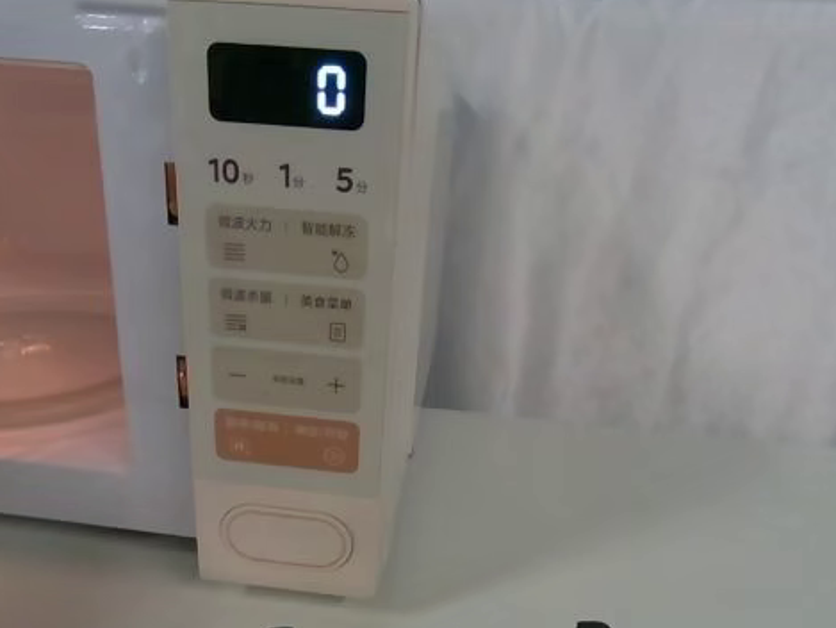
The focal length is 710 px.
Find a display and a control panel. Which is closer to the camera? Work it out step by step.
Display: pixel (336, 90), depth ≈ 22.7 cm
Control panel: pixel (289, 534), depth ≈ 29.8 cm
Depths: 22.7 < 29.8
Answer: display
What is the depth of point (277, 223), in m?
0.246
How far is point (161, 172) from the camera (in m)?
0.243
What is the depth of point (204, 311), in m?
0.262
